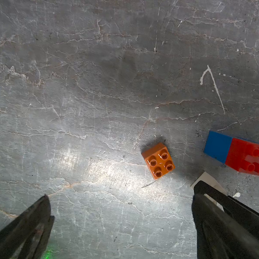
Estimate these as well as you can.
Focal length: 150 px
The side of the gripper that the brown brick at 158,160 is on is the right.
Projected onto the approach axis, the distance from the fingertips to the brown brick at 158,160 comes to 0.083 m.
